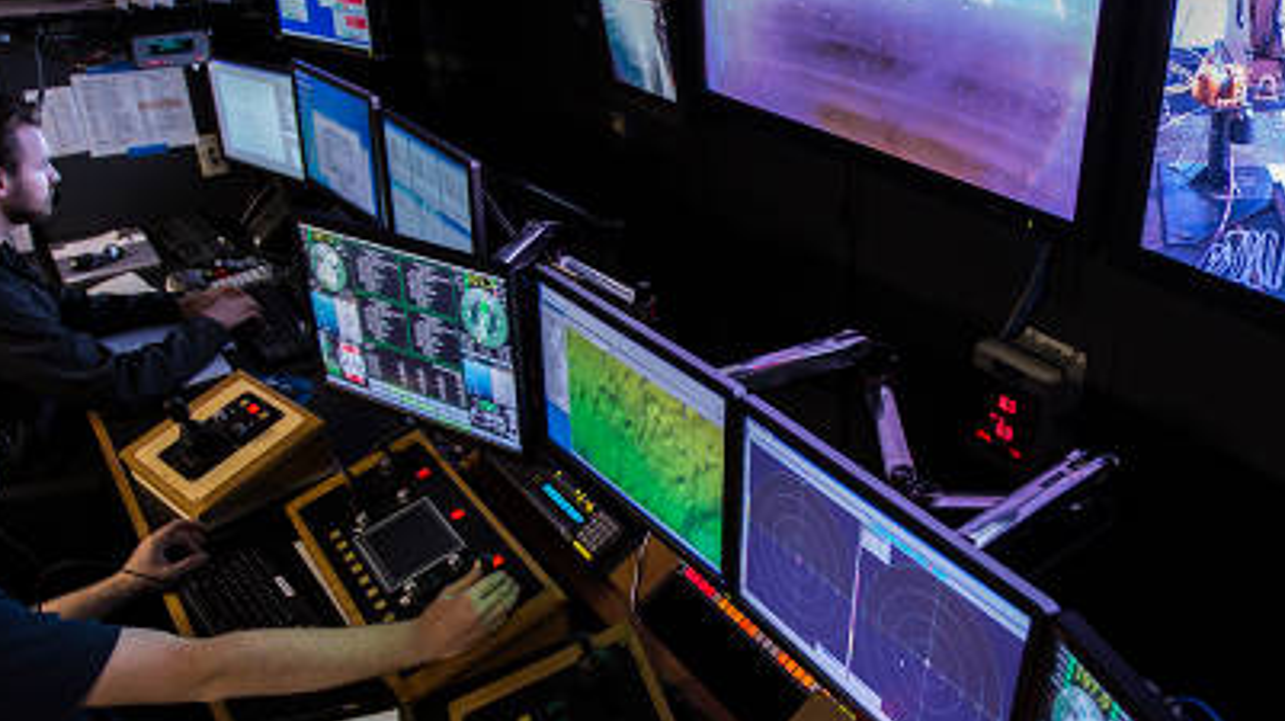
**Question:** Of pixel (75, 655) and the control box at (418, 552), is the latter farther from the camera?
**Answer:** yes

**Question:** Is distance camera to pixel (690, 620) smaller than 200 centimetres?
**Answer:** yes

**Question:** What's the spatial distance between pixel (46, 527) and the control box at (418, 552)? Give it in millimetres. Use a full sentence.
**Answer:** The 3D distance between pixel (46, 527) and the control box at (418, 552) comes to 910 millimetres.

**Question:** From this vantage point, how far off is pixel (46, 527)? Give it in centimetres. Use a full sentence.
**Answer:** Along the camera's viewing axis, pixel (46, 527) is 225.1 centimetres out.

